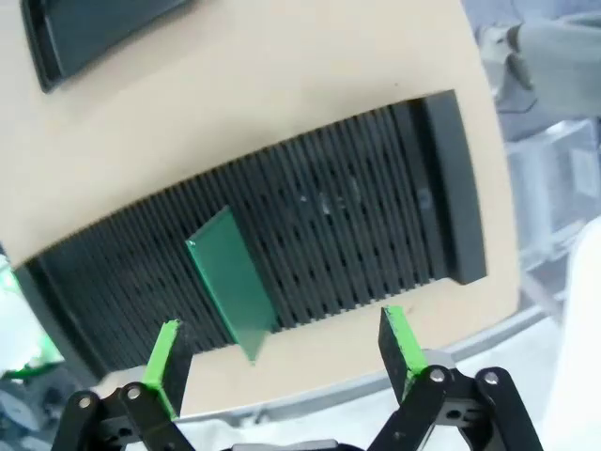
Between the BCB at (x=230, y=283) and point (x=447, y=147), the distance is 211 millimeters.
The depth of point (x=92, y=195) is 308 millimeters.
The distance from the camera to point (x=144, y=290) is 325 millimeters.
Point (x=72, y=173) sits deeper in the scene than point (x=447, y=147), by 42 millimeters.
